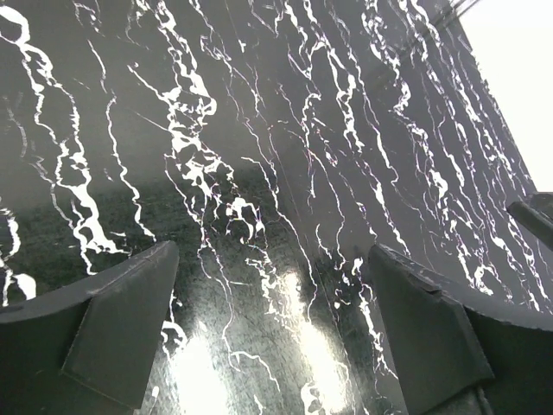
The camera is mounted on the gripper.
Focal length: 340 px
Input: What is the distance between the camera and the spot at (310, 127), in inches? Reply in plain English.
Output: The camera's distance to the spot at (310, 127) comes out to 15.9 inches.
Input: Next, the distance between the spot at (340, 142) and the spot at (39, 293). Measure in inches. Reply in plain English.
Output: The Euclidean distance from the spot at (340, 142) to the spot at (39, 293) measures 13.4 inches.
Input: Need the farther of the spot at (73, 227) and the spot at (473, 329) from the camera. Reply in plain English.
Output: As for the spot at (73, 227) and the spot at (473, 329), the farther away is the spot at (73, 227).
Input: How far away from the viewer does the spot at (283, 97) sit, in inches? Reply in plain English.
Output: Along the camera's viewing axis, the spot at (283, 97) is 15.7 inches out.
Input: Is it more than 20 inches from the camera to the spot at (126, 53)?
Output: No
